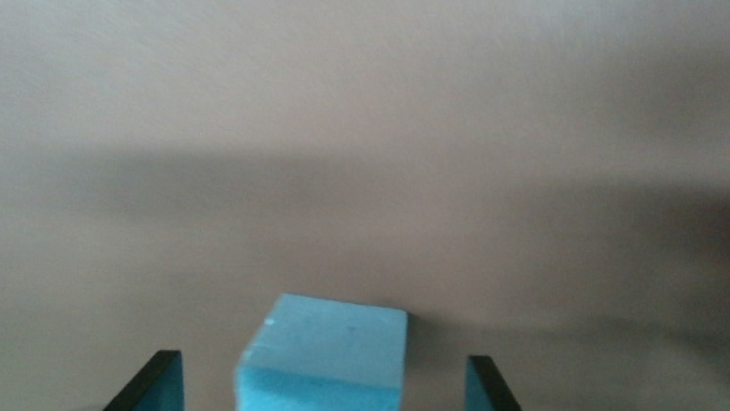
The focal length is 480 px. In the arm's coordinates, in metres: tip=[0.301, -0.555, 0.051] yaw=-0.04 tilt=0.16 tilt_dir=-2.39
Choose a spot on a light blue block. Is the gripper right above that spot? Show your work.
Light blue block: pixel (322, 389)
Spot straight below the gripper: (330, 361)
Offset right in the image ~ -0.002 m
Offset up in the image ~ -0.005 m
Image right, in the arm's axes = (cos(yaw), sin(yaw)) = (cos(-0.04), sin(-0.04)) = (0.999, -0.040)
Image up, in the arm's axes = (-sin(yaw), cos(yaw)) = (0.040, 0.999)
Move = offset right * image right + offset up * image up = -0.002 * (0.999, -0.040) + (-0.005) * (0.040, 0.999) = (-0.002, -0.005) m
Target = tip + move = (0.301, -0.555) + (-0.002, -0.005) = (0.299, -0.560) m
Length of the move = sqrt((-0.002)**2 + (-0.005)**2) = 0.005 m
Lined up (within 0.02 m)? 0.005 < 0.02, so yes
